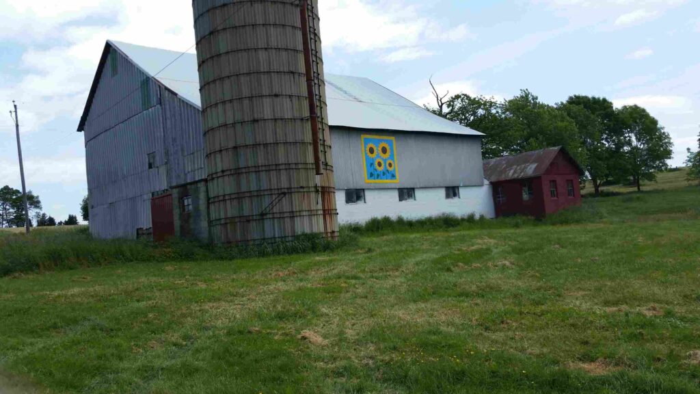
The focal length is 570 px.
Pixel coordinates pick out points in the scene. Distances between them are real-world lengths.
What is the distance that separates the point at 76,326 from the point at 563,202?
3410 cm

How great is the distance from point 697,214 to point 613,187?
49.9 m

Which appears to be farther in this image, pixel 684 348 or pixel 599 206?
pixel 599 206

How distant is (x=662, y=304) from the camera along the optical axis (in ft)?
29.0

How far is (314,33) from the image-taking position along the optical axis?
2166cm

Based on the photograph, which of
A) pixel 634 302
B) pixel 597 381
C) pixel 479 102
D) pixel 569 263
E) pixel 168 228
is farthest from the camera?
pixel 479 102

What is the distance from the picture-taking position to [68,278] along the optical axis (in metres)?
15.7

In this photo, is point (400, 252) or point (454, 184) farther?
point (454, 184)

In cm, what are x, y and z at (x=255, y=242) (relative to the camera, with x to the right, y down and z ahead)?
(-325, 156, 1956)

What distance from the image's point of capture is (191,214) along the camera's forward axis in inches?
945

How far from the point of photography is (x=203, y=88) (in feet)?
69.9

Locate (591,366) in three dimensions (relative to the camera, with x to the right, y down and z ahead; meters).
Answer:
(2.61, 1.83, 6.16)

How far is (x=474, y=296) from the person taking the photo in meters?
10.4

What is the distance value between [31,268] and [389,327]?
14182mm

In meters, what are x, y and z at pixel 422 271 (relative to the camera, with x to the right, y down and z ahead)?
(1.77, 1.81, 13.88)

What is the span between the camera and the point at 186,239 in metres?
23.1

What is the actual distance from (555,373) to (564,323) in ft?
7.33

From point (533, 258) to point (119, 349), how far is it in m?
10.6

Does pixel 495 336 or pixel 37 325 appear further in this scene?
pixel 37 325

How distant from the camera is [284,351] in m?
7.22

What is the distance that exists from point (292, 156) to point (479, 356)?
1408 centimetres

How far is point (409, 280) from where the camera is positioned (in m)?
12.7

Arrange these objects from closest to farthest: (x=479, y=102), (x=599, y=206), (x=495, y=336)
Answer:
1. (x=495, y=336)
2. (x=599, y=206)
3. (x=479, y=102)
